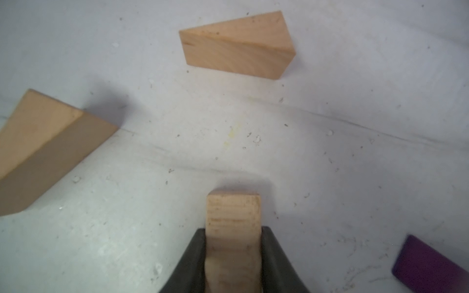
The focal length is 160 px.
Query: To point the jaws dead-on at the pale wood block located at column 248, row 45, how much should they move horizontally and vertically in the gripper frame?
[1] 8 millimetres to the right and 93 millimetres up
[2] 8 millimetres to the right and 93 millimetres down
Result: 1
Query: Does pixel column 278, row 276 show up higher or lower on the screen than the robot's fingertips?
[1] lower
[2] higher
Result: 1
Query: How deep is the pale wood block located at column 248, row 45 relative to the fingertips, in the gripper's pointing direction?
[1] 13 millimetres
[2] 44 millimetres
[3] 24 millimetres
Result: 2
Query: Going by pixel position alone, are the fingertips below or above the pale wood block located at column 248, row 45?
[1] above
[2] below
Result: 2
